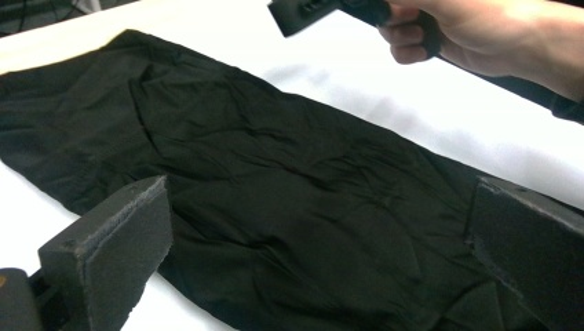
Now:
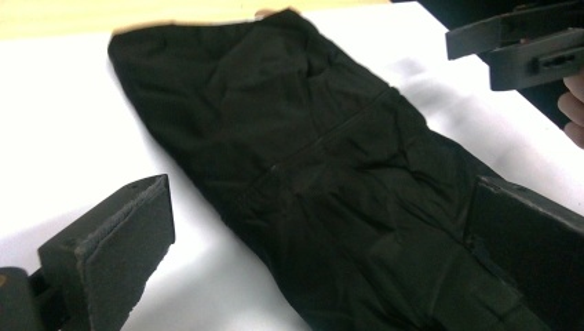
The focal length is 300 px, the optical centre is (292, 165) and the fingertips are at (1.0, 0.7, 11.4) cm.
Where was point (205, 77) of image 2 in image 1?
[53, 108]
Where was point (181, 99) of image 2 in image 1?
[27, 130]
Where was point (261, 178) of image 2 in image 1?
[83, 169]
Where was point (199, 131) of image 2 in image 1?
[42, 150]
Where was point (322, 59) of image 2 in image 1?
[167, 63]
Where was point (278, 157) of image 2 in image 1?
[99, 149]
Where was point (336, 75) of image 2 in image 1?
[179, 72]
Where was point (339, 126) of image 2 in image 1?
[176, 112]
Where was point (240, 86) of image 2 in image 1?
[86, 105]
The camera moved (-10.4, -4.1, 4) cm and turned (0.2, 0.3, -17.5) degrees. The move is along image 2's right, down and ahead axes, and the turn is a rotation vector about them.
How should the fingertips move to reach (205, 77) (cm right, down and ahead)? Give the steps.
Match in image 1: (53, 108)
Lens distortion: small
Without the rotation = (53, 108) rotated by (-0.2, -0.3, 17.5) degrees = (79, 39)
Parallax in x = 79 − 205 = -126 px
Pixels from centre = 79 − 292 = -213 px
Depth = (focal length × move right − pixels from centre × move ahead) ÷ parallax = (300 × (-10.4) − (-213) × 4) ÷ (-126) = (-3120 − (-852)) ÷ (-126) = -2268 ÷ (-126) = 18.0 cm
Right of the camera = (x − centre x) × depth ÷ focal length = (205 − 292) × 18.0 ÷ 300 = -5.2 cm
Down from the camera = (y − centre y) × depth ÷ focal length = (77 − 165) × 18.0 ÷ 300 = -5.3 cm
Offset = (right, down, depth) − fingertips = (-5.2, -5.3, 18.0) − (1.0, 0.7, 11.4) = (-6.2, -6.0, 6.6) cm
Between the fingers? no
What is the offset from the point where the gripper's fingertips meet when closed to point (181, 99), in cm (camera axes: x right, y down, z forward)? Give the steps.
Match in image 1: (27, 130)
Lens distortion: small
Without the rotation = (27, 130) rotated by (-0.2, -0.3, 17.5) degrees = (47, 52)
Parallax in x = 47 − 181 = -134 px
Pixels from centre = 47 − 292 = -245 px
Depth = (focal length × move right − pixels from centre × move ahead) ÷ parallax = (300 × (-10.4) − (-245) × 4) ÷ (-134) = (-3120 − (-980)) ÷ (-134) = -2140 ÷ (-134) = 16.0 cm
Right of the camera = (x − centre x) × depth ÷ focal length = (181 − 292) × 16.0 ÷ 300 = -5.9 cm
Down from the camera = (y − centre y) × depth ÷ focal length = (99 − 165) × 16.0 ÷ 300 = -3.5 cm
Offset = (right, down, depth) − fingertips = (-5.9, -3.5, 16.0) − (1.0, 0.7, 11.4) = (-6.9, -4.2, 4.6) cm
Between the fingers? no
